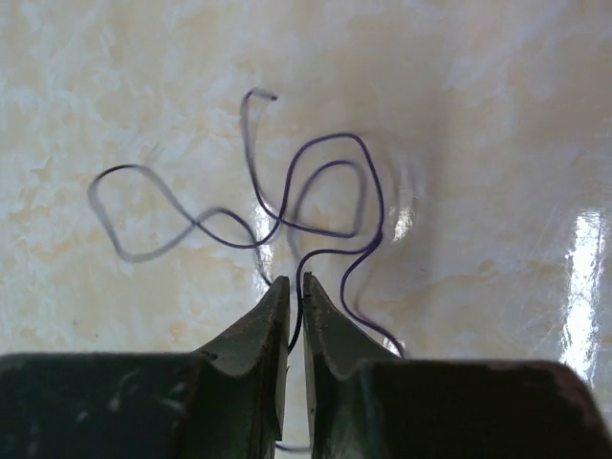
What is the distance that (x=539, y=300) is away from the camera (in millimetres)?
148

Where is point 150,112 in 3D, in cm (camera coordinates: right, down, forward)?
(-9.2, -7.1, 22.1)

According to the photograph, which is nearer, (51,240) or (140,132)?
(140,132)

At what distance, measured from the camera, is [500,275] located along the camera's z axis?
0.153m

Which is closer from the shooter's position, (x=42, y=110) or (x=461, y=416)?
(x=461, y=416)

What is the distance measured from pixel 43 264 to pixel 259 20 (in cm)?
23.4

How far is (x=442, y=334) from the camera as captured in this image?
6.47 inches

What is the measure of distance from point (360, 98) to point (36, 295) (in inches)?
10.96

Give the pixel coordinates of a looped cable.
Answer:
[325, 187]

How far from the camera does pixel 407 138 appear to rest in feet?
0.535

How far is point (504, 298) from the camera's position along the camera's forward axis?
153mm

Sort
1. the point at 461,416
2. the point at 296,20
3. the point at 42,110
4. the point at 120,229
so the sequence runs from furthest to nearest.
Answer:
the point at 42,110 → the point at 120,229 → the point at 296,20 → the point at 461,416

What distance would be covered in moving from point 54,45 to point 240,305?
21.8cm

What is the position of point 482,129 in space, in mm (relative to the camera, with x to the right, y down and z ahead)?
(72, -42, 151)

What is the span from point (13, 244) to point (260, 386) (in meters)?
0.315

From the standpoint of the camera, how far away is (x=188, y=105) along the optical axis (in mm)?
209

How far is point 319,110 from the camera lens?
178 millimetres

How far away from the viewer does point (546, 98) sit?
14.1 cm
